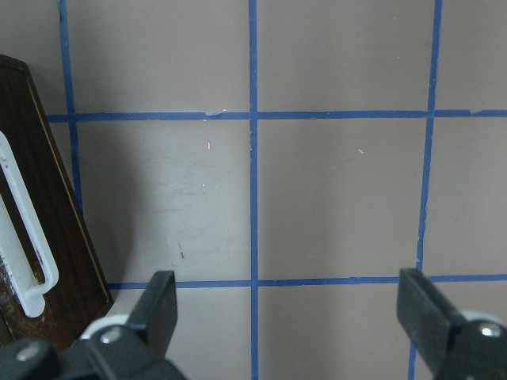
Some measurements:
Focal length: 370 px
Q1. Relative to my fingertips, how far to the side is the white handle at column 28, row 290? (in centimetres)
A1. Left by 23.5 cm.

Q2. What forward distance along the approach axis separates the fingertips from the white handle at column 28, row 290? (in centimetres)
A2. 17.1 cm.

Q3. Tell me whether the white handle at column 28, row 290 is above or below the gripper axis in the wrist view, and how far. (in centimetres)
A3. Down by 9.7 cm.

